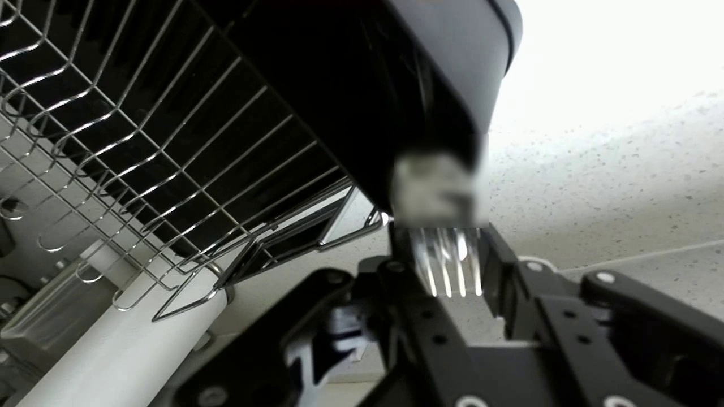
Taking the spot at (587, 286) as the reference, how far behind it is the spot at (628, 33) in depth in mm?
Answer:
About 150 millimeters further away.
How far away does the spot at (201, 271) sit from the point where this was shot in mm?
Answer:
Depth: 626 millimeters.
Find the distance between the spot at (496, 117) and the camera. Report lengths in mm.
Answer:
The camera is 337 millimeters from the spot at (496, 117).
